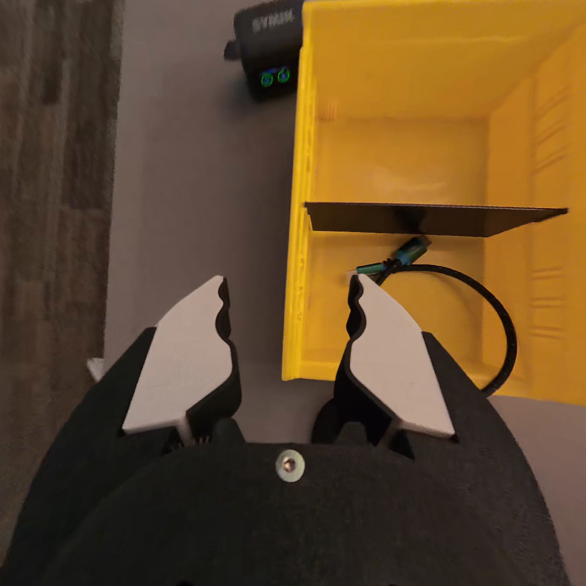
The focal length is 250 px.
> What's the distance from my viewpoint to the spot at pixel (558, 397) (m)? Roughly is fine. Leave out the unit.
0.18
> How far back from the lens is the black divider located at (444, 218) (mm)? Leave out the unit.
216
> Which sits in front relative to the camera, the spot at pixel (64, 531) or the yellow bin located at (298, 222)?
spot at pixel (64, 531)
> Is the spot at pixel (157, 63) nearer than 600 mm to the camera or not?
yes
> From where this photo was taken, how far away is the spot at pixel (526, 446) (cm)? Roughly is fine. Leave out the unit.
25
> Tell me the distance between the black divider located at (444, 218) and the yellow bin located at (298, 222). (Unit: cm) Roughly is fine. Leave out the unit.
13
